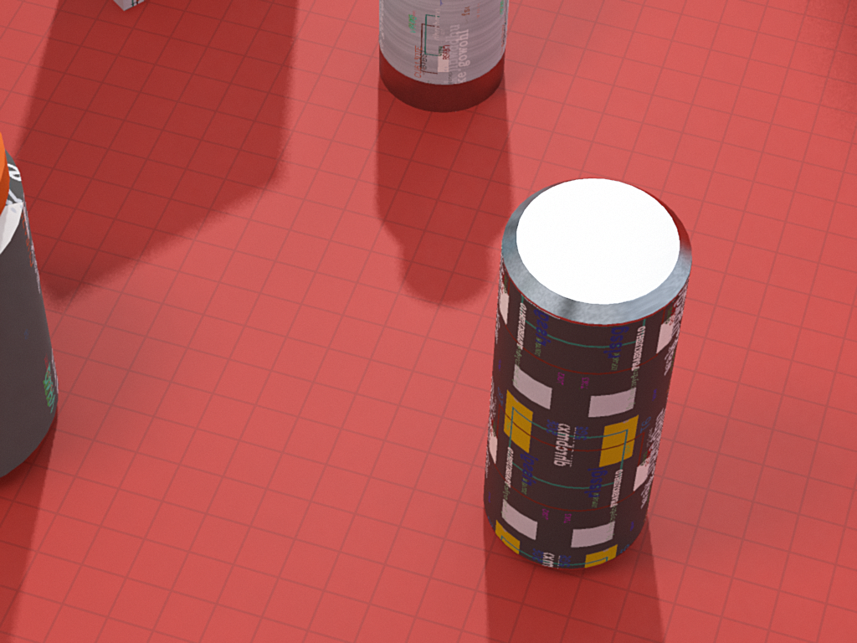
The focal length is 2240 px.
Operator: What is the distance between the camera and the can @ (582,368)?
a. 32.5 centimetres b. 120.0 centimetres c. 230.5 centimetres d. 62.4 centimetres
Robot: d
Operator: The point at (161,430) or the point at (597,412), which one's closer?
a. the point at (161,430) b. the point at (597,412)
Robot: b
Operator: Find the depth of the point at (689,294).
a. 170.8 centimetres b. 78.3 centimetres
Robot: b
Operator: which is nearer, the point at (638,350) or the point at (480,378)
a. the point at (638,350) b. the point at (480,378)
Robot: a
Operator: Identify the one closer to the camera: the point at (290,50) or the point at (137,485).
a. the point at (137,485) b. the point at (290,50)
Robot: a
